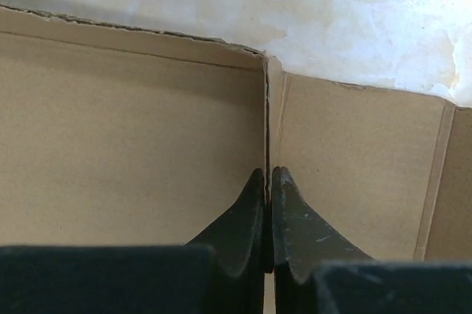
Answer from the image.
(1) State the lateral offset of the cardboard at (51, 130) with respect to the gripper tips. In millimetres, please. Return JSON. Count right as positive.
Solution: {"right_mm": -90}
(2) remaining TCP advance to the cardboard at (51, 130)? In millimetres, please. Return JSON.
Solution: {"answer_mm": 27}
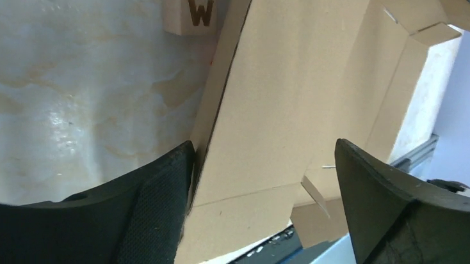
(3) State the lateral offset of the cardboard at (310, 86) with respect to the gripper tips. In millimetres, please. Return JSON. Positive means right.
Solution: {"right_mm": 33}
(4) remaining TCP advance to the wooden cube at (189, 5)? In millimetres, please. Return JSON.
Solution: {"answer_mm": 95}
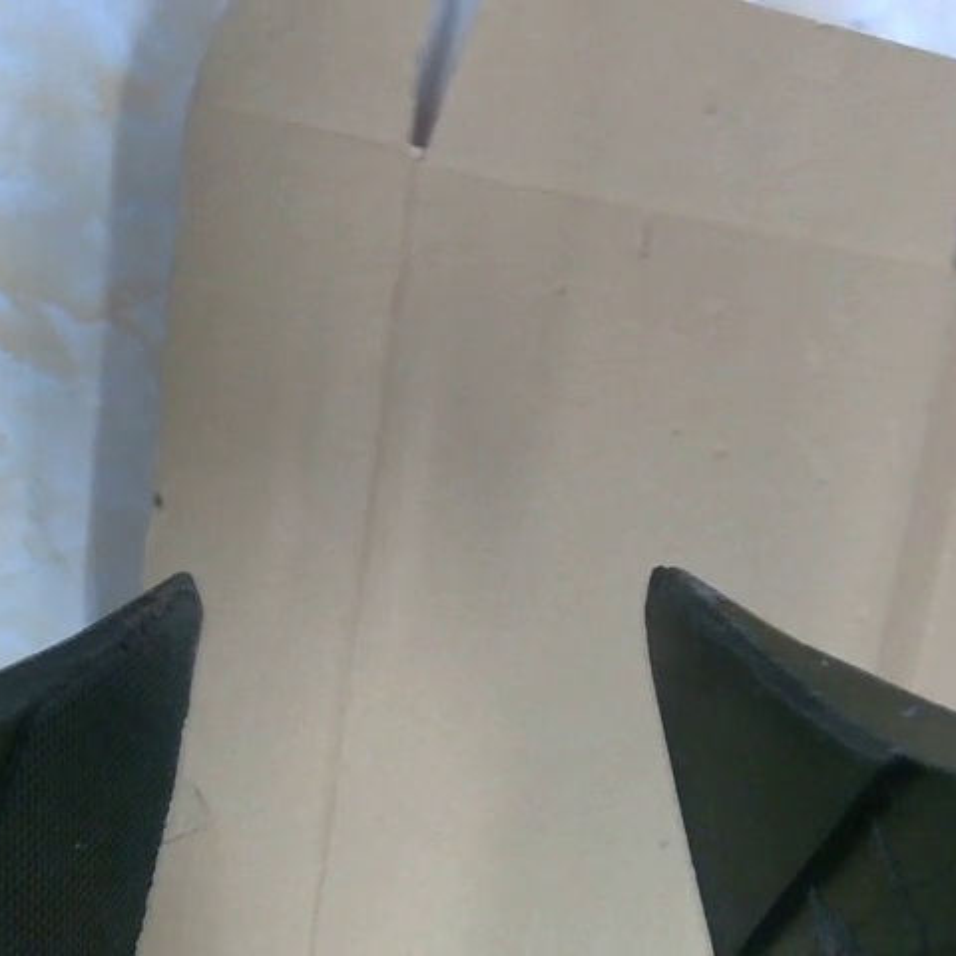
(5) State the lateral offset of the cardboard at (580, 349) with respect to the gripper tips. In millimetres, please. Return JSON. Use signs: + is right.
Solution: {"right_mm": 49}
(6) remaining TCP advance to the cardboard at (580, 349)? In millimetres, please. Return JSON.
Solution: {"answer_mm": 132}
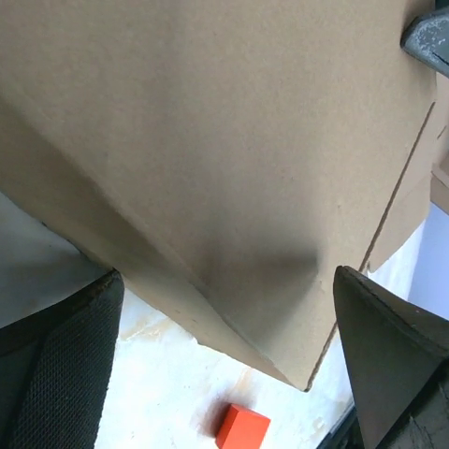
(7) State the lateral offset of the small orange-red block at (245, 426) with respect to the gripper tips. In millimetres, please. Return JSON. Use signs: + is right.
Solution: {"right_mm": 9}
